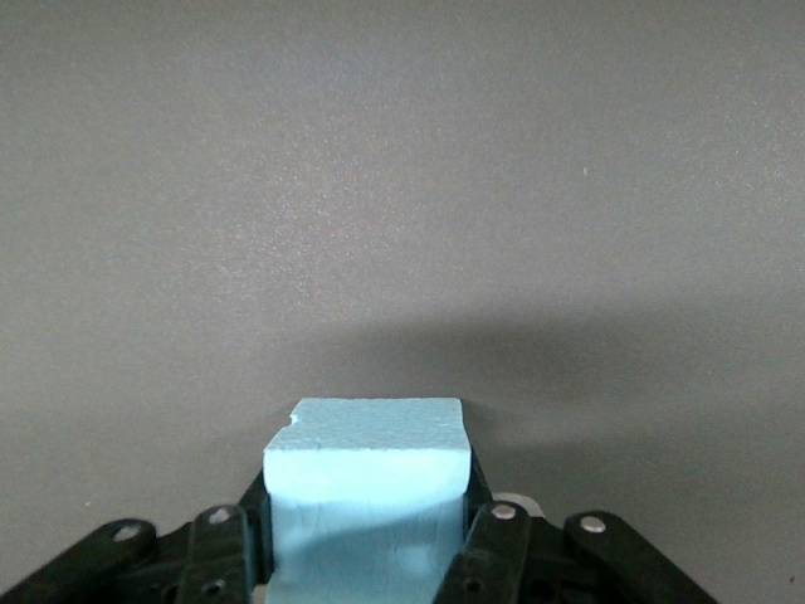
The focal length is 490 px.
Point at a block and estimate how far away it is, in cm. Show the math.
Position in the image: (367, 475)
Edges: (272, 501), (462, 501)
Size in the image = 462 - 272 = 190 px
Actual size ≈ 5.0 cm
Depth = focal length * actual size / size in the image = 490 * 5.0 / 190 = 12.9 cm
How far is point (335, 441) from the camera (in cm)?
13.3
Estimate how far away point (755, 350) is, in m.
0.176
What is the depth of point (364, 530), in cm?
12.8
